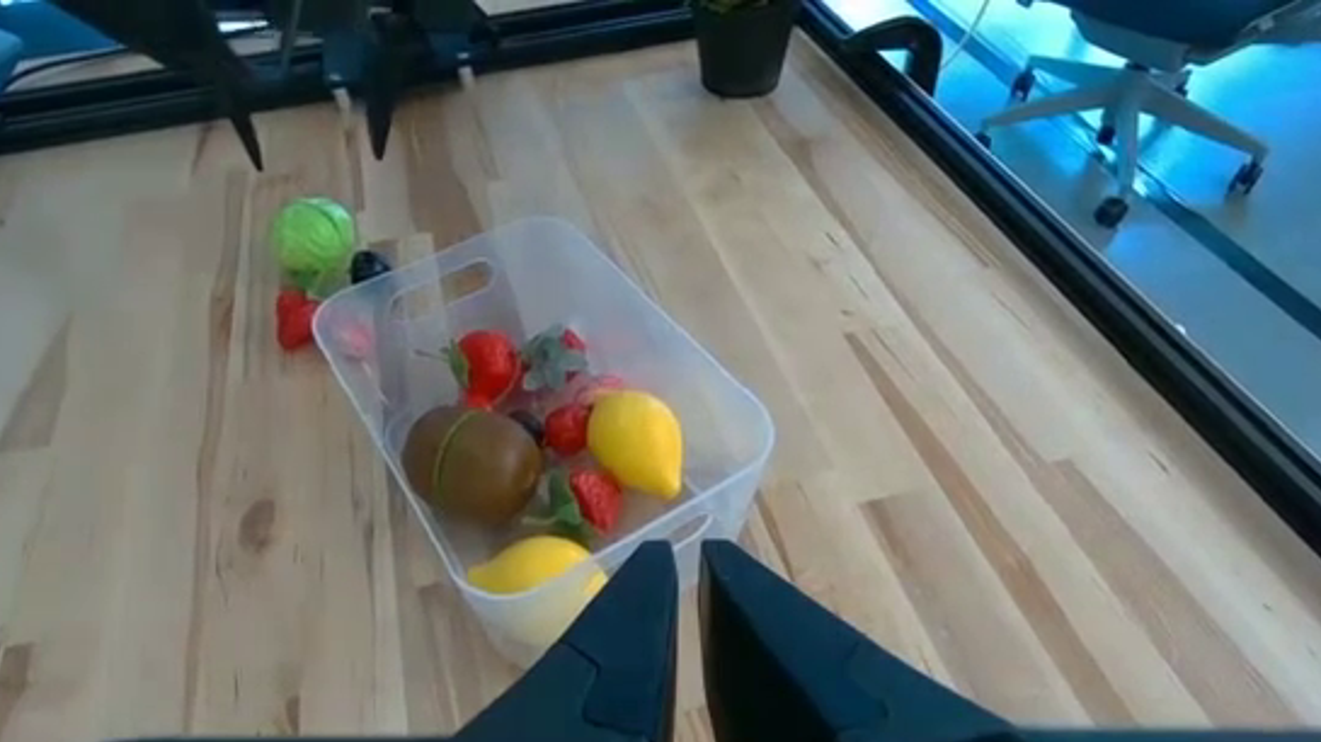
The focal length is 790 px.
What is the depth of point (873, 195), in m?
0.551
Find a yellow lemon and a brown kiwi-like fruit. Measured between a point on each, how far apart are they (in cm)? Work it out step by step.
Yellow lemon: at (633, 425), depth ≈ 33.1 cm
Brown kiwi-like fruit: at (471, 459), depth ≈ 35.4 cm
Offset across the image ≈ 7.4 cm
Depth offset = 35.4 − 33.1 = 2.3 cm
Total distance = √(offset across the image² + depth offset²) = √(7.4² + 2.3²) = 7.7 cm
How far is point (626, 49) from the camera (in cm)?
71.4
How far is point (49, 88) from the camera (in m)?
0.677
